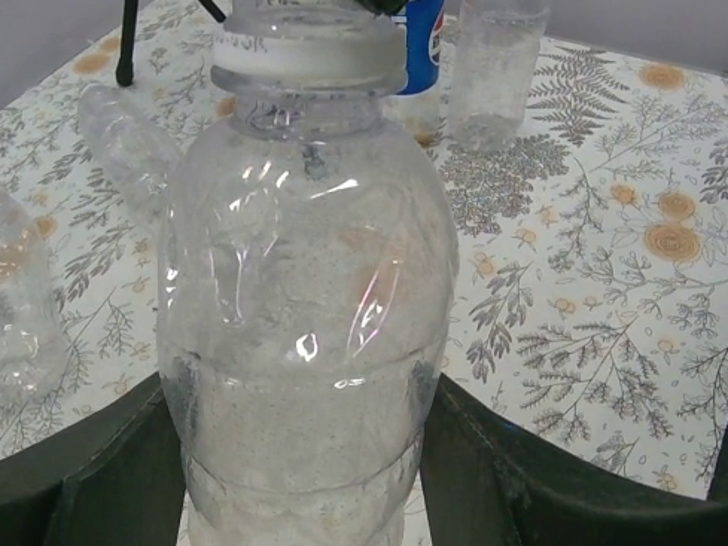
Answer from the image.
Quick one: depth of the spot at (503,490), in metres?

0.079 metres

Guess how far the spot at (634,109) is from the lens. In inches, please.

22.1 inches

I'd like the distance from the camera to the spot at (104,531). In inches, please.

3.1 inches

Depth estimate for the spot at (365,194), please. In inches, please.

3.7 inches

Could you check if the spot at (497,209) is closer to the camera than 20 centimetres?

nope

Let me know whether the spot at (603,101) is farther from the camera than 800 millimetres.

nope

